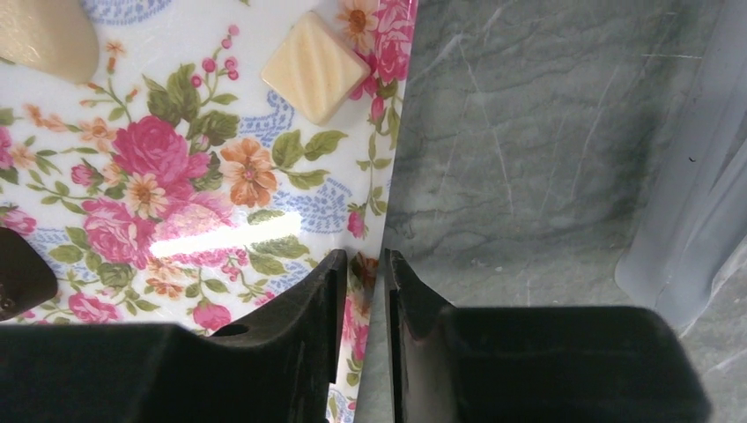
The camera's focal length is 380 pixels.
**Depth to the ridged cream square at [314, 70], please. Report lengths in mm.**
112 mm.

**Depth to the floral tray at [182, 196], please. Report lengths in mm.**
141 mm.

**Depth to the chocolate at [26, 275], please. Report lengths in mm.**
144 mm.

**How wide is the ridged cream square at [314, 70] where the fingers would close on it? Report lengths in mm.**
23 mm.

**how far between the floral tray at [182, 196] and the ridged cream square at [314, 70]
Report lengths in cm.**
7.1 cm.

